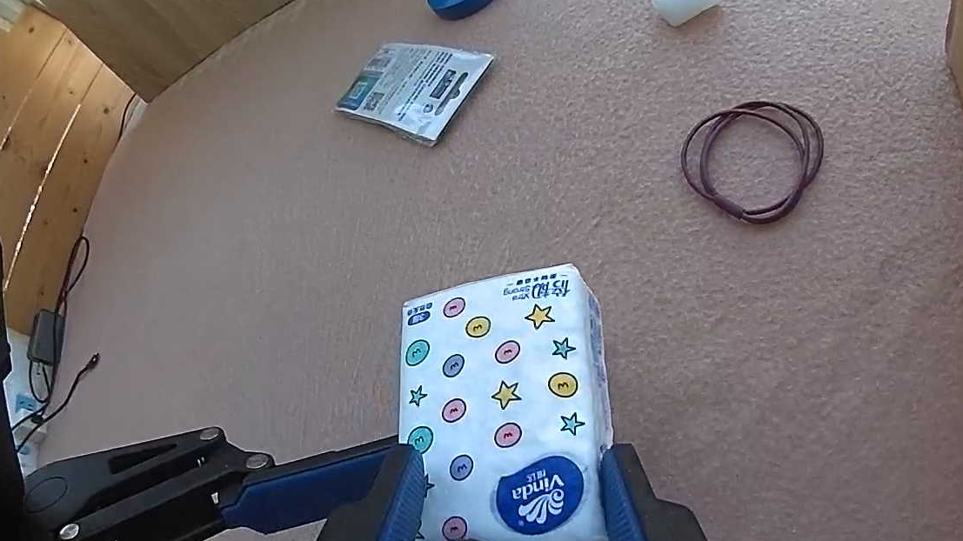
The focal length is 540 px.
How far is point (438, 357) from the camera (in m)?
0.14
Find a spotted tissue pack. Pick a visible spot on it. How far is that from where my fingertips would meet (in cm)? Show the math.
Where the fingertips would meet: pixel (513, 468), depth ≈ 12.9 cm
Spotted tissue pack: pixel (504, 382), depth ≈ 13.0 cm
Ahead = object depth - fingertip depth = 13.0 - 12.9 = 0.1 cm
Right of the fingertips ≈ -0.2 cm
Down from the fingertips ≈ -2.2 cm
Total distance = √(ahead² + right² + down²) = √(0.1² + (-0.2)² + (-2.2)²) = 2.2 cm
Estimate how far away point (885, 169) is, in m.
0.15
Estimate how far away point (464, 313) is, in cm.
14.4
